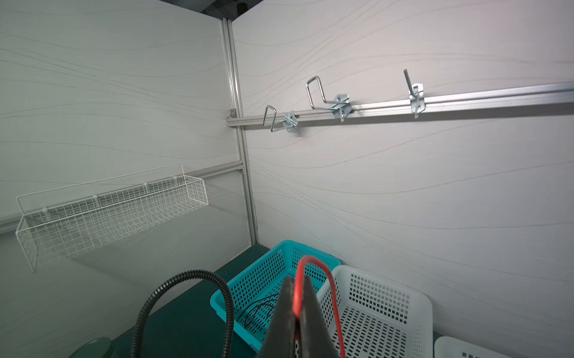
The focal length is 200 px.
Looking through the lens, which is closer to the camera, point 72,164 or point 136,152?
point 72,164

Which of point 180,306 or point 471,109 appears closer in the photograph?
point 471,109

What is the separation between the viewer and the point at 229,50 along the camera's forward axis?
2.683 feet

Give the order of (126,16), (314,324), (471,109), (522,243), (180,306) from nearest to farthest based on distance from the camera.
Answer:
(314,324), (471,109), (522,243), (126,16), (180,306)

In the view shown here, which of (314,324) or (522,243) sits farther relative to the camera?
(522,243)

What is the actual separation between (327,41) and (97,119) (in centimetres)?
67.4

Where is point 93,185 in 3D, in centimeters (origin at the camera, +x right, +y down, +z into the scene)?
(-57.0, 3.4, 55.9)

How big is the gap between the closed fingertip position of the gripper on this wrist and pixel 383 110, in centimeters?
47.3

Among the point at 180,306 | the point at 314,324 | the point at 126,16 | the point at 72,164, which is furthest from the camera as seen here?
the point at 180,306

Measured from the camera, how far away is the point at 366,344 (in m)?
0.52

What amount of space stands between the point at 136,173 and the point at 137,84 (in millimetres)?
258

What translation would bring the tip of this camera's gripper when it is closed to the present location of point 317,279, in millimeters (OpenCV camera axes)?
(75, 318, 646)

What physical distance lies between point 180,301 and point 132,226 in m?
0.30

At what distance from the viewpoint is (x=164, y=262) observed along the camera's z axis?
0.72 m

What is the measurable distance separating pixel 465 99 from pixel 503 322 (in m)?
0.49

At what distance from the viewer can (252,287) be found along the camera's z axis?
0.68 meters

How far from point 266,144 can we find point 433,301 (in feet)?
2.37

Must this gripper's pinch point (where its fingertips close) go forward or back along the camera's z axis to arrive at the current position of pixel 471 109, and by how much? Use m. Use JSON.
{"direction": "forward", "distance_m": 0.284}

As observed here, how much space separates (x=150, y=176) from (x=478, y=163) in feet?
2.96

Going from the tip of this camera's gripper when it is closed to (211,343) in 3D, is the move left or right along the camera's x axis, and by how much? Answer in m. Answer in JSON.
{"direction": "left", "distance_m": 0.241}

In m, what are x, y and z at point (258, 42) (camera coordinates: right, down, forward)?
(-0.142, -0.446, 0.733)

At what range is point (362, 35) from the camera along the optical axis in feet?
1.68

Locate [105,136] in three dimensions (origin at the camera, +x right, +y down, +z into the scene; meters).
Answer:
(-0.546, -0.096, 0.572)

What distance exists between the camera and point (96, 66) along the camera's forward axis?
0.55 metres

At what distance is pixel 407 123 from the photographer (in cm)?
49.1

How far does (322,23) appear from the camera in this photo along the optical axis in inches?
22.40

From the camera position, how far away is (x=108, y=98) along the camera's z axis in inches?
22.50
